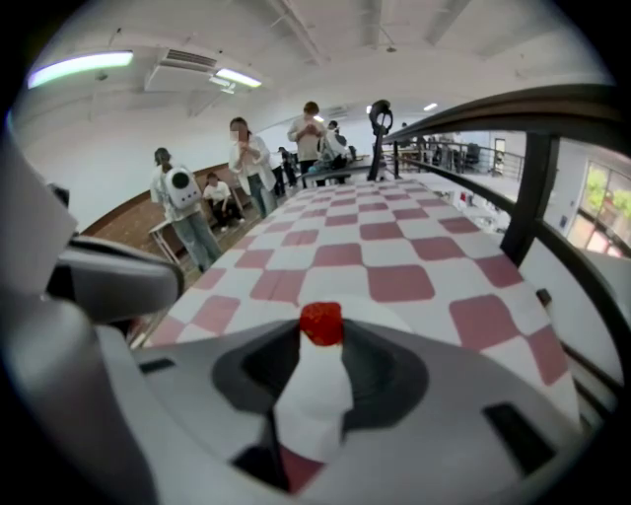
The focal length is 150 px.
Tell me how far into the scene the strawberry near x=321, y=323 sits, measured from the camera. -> Roughly 9.5 cm.
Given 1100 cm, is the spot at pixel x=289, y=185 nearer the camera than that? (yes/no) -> Yes
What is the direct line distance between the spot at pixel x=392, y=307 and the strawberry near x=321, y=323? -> I get 9.9 cm.
